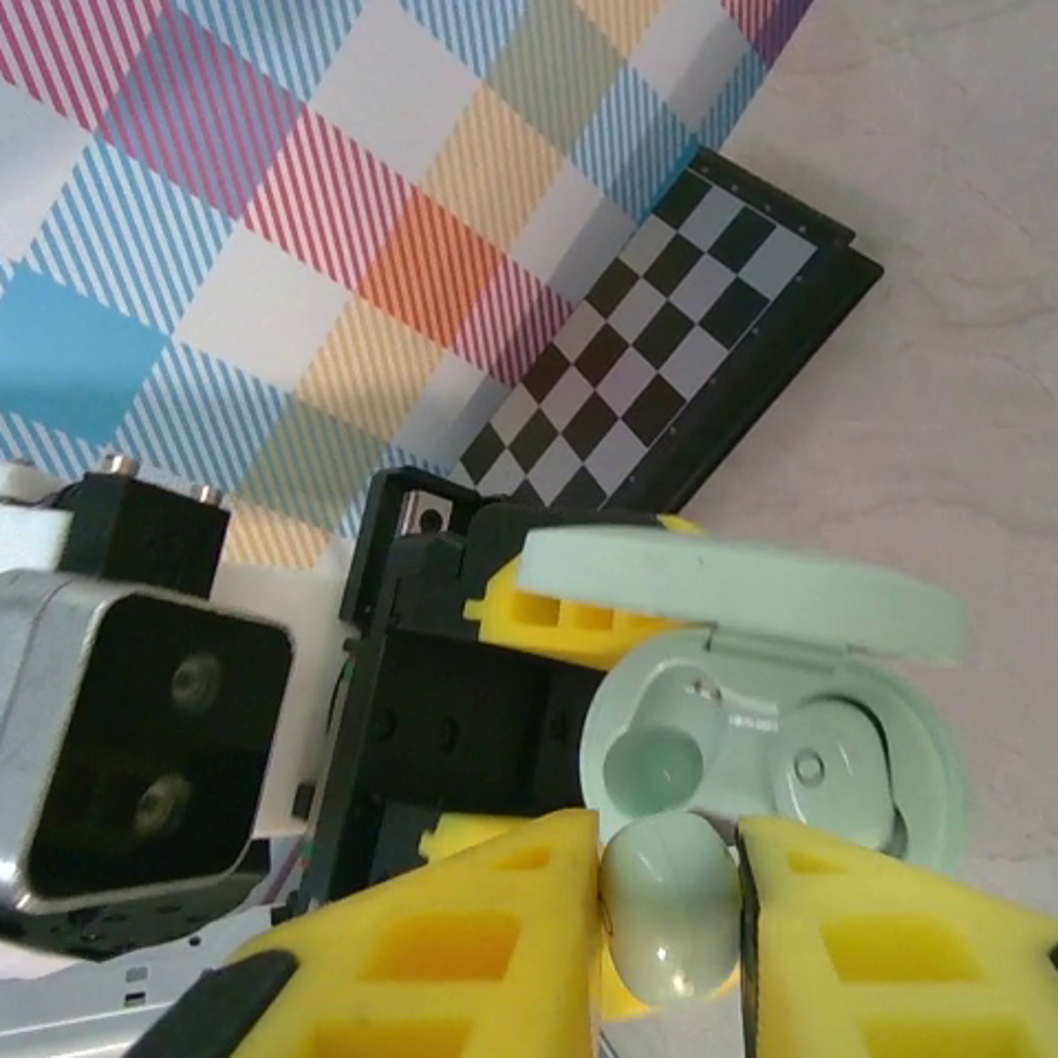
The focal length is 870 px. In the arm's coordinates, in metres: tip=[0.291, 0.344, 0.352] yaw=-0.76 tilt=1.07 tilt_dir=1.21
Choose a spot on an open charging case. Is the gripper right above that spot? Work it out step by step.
Open charging case: at (783, 761)
Going straight down, the gripper lands at: (671, 858)
Error right in the picture ≈ 0.002 m
Error up in the picture ≈ 0.014 m
Picture right, in the arm's axes = (cos(yaw), sin(yaw)) = (cos(-0.76), sin(-0.76)) = (0.725, -0.689)
Picture up, in the arm's axes = (-sin(yaw), cos(yaw)) = (0.689, 0.725)
Move = error right × picture right + error up × picture up = 0.002 × (0.725, -0.689) + 0.014 × (0.689, 0.725) = (0.011, 0.009) m
Target = tip + move = (0.291, 0.344) + (0.011, 0.009) = (0.302, 0.353) m
Length of the move = √(0.011² + 0.009²) = 0.014 m
Lined up (within 0.02 m)? 0.014 < 0.02, so yes
